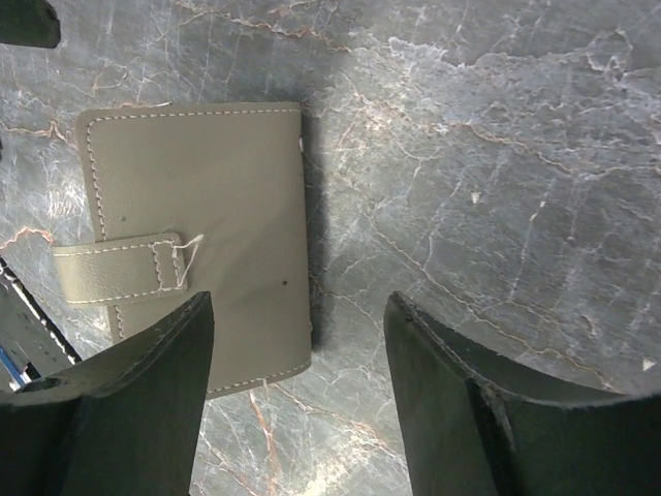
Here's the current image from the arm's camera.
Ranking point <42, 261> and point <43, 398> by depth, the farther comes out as point <42, 261>.
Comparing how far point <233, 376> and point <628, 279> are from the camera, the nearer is point <628, 279>.
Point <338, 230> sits 0.177m from the camera.
